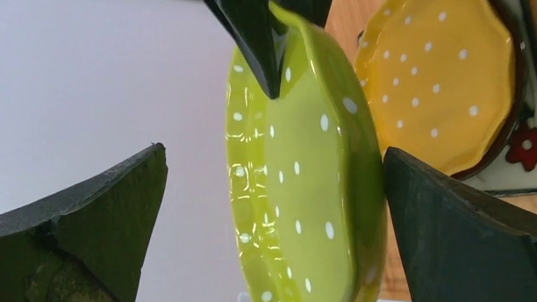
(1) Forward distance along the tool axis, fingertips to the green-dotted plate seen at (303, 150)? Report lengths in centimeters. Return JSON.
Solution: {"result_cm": 3.3}
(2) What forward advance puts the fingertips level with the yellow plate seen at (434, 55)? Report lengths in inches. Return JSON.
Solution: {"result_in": 7.3}
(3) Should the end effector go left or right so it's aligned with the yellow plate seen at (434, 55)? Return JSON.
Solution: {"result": "right"}
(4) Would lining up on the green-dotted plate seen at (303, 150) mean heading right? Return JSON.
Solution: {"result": true}
